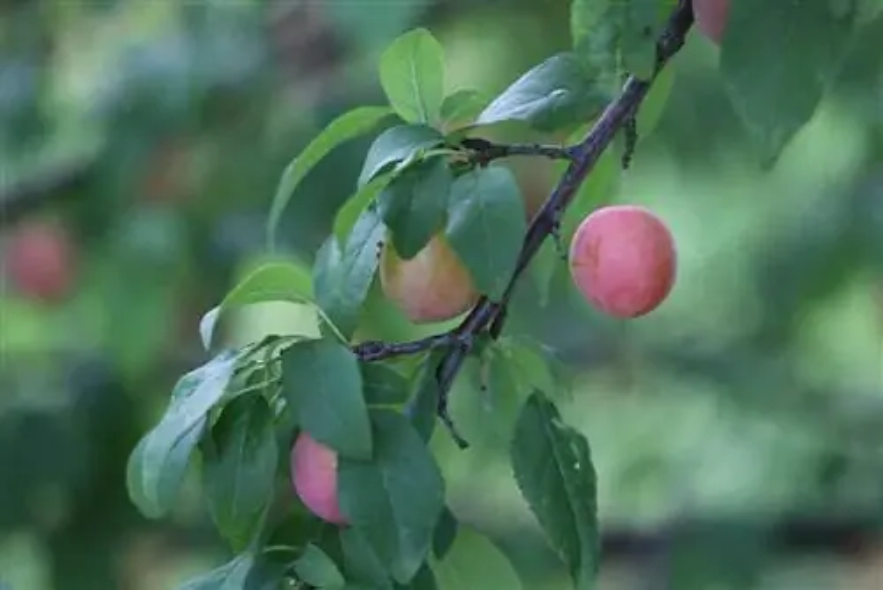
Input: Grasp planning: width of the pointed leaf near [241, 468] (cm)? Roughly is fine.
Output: I'd estimate 2 cm.
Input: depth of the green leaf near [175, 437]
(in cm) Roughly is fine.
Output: 63 cm from the camera.
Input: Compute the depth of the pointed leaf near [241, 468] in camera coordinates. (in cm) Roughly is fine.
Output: Estimated at 64 cm.
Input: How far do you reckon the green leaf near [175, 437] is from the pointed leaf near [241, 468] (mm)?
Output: Looks like 22 mm.
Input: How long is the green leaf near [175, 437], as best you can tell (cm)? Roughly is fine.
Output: About 5 cm, I think.
